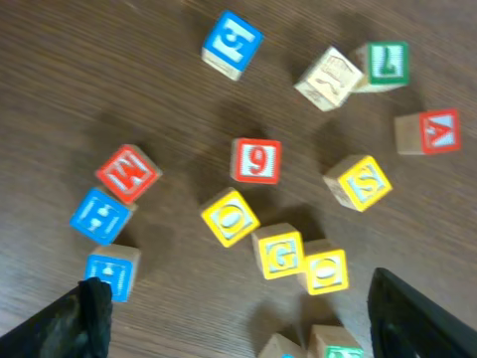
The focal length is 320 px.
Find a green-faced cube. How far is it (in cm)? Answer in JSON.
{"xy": [382, 58], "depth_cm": 22.9}
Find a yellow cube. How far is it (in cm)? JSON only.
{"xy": [230, 218], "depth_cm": 22.7}
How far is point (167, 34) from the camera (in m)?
0.244
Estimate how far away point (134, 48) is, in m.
0.242
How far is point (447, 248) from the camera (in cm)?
28.0
